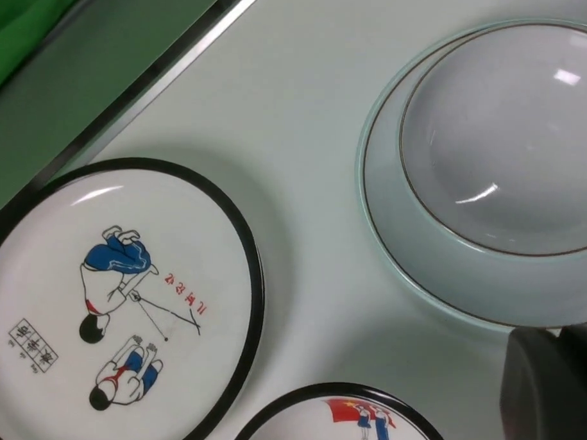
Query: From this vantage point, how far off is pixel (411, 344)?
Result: 314 mm
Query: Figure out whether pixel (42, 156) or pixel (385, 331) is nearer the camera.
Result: Pixel (385, 331)
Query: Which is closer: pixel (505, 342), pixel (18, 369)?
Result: Pixel (505, 342)
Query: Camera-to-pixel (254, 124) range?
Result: 383 mm
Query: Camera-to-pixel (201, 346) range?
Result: 335 mm
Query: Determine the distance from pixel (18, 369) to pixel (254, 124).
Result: 207 mm
